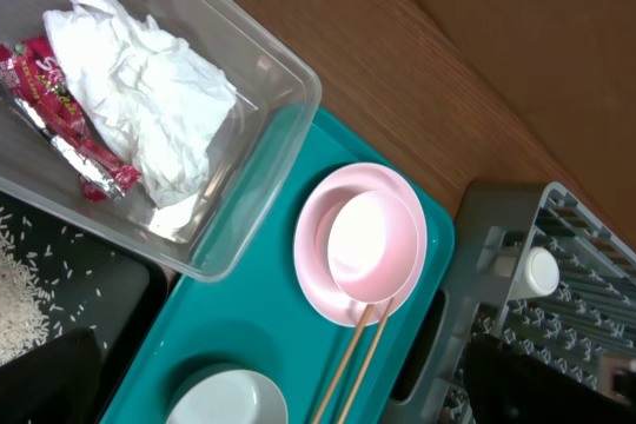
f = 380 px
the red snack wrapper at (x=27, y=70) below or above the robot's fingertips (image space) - Above.
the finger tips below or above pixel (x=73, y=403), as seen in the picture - Above.
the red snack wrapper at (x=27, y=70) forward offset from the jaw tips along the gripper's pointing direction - 219 mm.
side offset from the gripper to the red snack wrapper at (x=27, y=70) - Left 184 mm.
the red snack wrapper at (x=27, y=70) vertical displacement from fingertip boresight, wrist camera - Up 45 mm.
